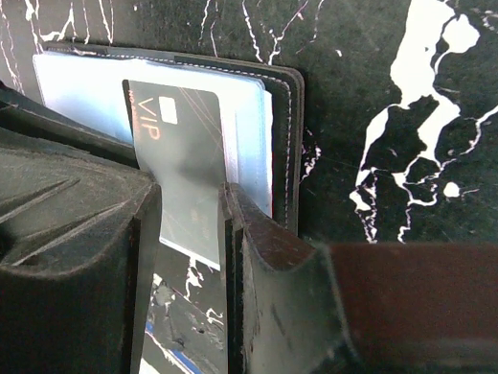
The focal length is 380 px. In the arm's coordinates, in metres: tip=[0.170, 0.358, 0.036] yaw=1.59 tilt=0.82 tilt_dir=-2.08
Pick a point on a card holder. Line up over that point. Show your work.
Card holder: pixel (283, 81)
Going straight down, the gripper lands at: (207, 178)
Gap right in the image ~ 0.027 m
Gap up in the image ~ 0.045 m
Image right, in the arm's axes = (cos(yaw), sin(yaw)) = (cos(1.59), sin(1.59)) = (-0.019, 1.000)
Image up, in the arm's axes = (-sin(yaw), cos(yaw)) = (-1.000, -0.019)
Move = gap right * image right + gap up * image up = 0.027 * (-0.019, 1.000) + 0.045 * (-1.000, -0.019) = (-0.046, 0.026) m
New position = tip + move = (0.170, 0.358) + (-0.046, 0.026) = (0.124, 0.384) m
Length of the move = sqrt((-0.046)**2 + 0.026**2) = 0.053 m
Lined up before moving (within 0.02 m)? 0.053 >= 0.02, so no
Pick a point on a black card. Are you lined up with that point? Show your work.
Black card: pixel (175, 122)
Going straight down, the gripper lands at: (207, 178)
Gap right in the image ~ -0.017 m
Gap up in the image ~ 0.020 m
Image right, in the arm's axes = (cos(yaw), sin(yaw)) = (cos(1.59), sin(1.59)) = (-0.019, 1.000)
Image up, in the arm's axes = (-sin(yaw), cos(yaw)) = (-1.000, -0.019)
Move = gap right * image right + gap up * image up = -0.017 * (-0.019, 1.000) + 0.020 * (-1.000, -0.019) = (-0.020, -0.017) m
New position = tip + move = (0.170, 0.358) + (-0.020, -0.017) = (0.150, 0.341) m
Length of the move = sqrt((-0.020)**2 + (-0.017)**2) = 0.026 m
Lined up (within 0.02 m)? 0.026 >= 0.02, so no
